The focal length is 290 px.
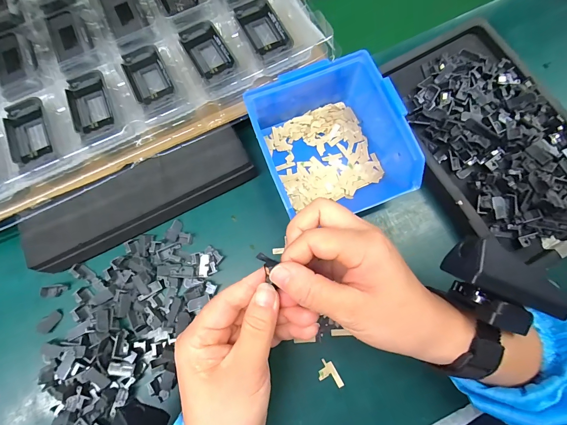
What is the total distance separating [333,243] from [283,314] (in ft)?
0.204

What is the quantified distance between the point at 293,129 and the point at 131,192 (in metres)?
0.172

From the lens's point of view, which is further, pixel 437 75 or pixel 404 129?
pixel 437 75

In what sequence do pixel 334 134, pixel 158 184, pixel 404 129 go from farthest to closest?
pixel 334 134, pixel 158 184, pixel 404 129

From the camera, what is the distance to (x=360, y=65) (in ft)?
0.868

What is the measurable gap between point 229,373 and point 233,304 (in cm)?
4.0

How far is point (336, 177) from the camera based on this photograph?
0.297 metres

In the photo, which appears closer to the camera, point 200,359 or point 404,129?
point 200,359

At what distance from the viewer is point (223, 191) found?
287 millimetres

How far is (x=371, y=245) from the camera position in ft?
0.567

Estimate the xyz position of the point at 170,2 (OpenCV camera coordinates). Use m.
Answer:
(-0.118, -0.218, 0.302)

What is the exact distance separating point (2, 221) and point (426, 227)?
1.321ft

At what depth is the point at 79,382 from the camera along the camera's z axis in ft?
0.831

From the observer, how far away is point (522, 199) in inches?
10.65

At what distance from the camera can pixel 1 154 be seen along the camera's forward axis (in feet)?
0.853

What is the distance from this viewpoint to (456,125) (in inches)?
11.11

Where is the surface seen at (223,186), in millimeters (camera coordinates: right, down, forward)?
(-59, -26, 285)

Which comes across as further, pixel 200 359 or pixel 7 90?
pixel 7 90

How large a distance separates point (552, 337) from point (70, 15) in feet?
1.637

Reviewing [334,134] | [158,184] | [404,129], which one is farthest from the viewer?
[334,134]

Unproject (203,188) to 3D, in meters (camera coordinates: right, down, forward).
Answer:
(-0.077, -0.023, 0.277)

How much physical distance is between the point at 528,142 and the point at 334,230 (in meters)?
0.236

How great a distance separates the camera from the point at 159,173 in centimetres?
27.8
